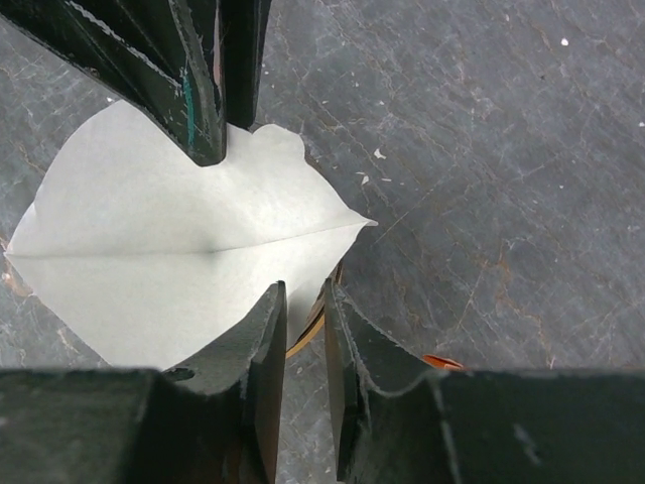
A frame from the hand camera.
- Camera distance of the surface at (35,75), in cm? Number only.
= 35.4
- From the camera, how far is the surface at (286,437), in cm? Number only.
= 31.6
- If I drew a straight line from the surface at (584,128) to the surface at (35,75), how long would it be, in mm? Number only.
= 467
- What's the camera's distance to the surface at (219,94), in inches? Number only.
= 5.2
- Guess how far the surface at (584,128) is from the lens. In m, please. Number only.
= 0.379
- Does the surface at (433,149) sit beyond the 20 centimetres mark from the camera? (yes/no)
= yes
